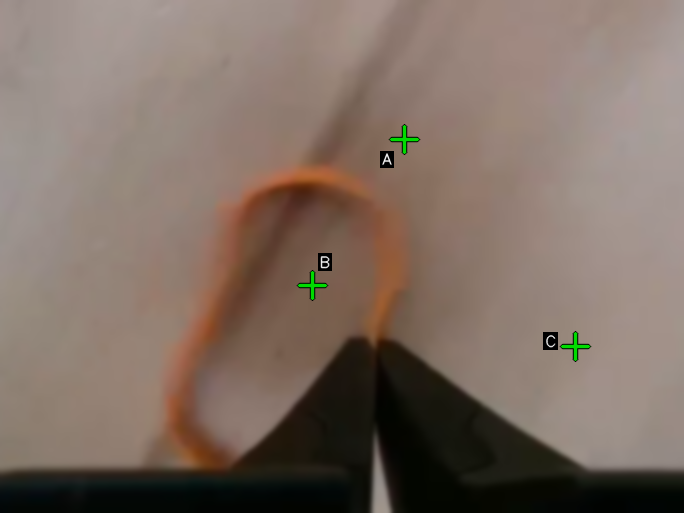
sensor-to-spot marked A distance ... 100 millimetres
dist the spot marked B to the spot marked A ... 32 millimetres
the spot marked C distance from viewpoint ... 112 millimetres
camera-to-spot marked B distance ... 104 millimetres
